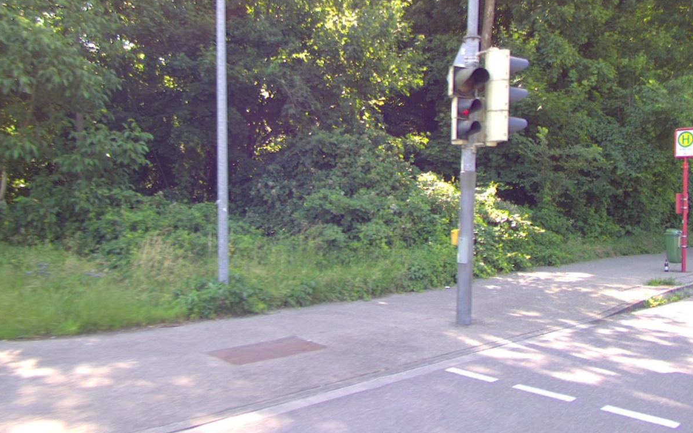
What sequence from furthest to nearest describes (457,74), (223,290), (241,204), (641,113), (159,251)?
(641,113) > (241,204) > (159,251) > (223,290) > (457,74)

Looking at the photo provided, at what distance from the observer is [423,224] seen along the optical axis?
13.2 m

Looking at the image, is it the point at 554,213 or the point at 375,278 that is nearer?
the point at 375,278

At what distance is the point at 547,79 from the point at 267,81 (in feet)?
29.7

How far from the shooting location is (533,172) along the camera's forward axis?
1798 cm

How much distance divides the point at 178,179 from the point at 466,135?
10890 mm

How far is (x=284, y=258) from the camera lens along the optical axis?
10.2 m

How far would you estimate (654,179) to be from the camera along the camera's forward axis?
20.1 metres

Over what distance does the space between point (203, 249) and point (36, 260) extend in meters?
3.10

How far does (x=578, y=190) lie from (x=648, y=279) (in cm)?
700

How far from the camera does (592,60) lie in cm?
1863

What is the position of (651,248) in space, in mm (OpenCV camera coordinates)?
(9190, 927, 18380)

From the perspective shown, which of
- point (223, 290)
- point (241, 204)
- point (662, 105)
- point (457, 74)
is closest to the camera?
point (457, 74)

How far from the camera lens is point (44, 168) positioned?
1235cm

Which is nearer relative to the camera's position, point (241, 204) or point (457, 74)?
point (457, 74)

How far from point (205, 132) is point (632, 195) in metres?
14.1

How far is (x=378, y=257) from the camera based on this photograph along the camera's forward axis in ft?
36.5

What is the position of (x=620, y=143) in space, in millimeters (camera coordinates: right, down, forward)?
(8454, -2210, 18687)

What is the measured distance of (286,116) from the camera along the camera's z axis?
590 inches

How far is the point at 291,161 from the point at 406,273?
6.13 m

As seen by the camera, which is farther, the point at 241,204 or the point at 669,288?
the point at 241,204

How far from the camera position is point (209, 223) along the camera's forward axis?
1247 centimetres

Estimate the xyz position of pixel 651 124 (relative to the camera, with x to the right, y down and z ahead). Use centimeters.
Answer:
(941, -274, 1872)
